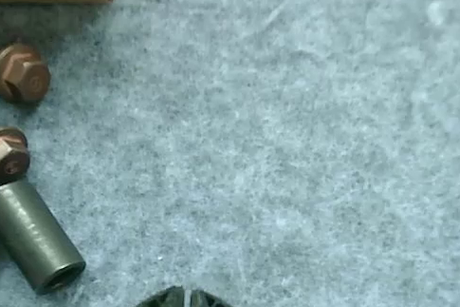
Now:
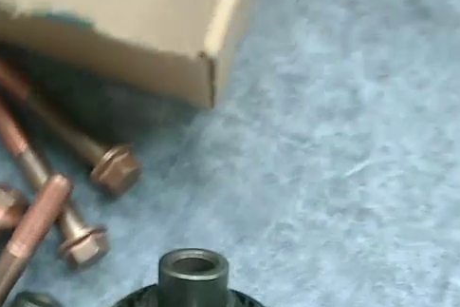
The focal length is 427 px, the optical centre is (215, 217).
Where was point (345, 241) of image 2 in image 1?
[282, 91]
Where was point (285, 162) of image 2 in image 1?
[199, 31]
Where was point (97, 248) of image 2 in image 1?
[9, 148]
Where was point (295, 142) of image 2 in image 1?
[204, 11]
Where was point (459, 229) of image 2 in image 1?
[406, 46]
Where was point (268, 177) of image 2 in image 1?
[185, 50]
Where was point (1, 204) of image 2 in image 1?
out of view
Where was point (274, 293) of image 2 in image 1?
[218, 165]
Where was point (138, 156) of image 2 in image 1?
[50, 66]
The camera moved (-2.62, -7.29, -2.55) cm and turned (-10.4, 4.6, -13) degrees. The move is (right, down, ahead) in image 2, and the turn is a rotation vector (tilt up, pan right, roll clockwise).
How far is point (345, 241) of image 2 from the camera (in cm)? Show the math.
Same point in image 1: (282, 91)
Lens distortion: small
With the camera's turn undone = (282, 91) rotated by (10.4, -4.6, 13) degrees = (288, 20)
Parallax in y = 20 − 241 = -221 px
Pixels from centre = 20 − 217 = -197 px
Depth = (focal length × move down − pixels from centre × move ahead) ÷ parallax = (427 × (-7.29) − (-197) × (-2.55)) ÷ (-221) = (-3112.83 − 502.35) ÷ (-221) = -3615.18 ÷ (-221) = 16.4 cm
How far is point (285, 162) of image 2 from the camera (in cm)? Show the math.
Same point in image 1: (199, 31)
Lens distortion: small
With the camera's turn undone = (199, 31) rotated by (10.4, -4.6, 13) degrees = (218, -73)
Parallax in y = -73 − 162 = -235 px
Pixels from centre = -73 − 217 = -290 px
Depth = (focal length × move down − pixels from centre × move ahead) ÷ parallax = (427 × (-7.29) − (-290) × (-2.55)) ÷ (-235) = (-3112.83 − 739.5) ÷ (-235) = -3852.33 ÷ (-235) = 16.4 cm
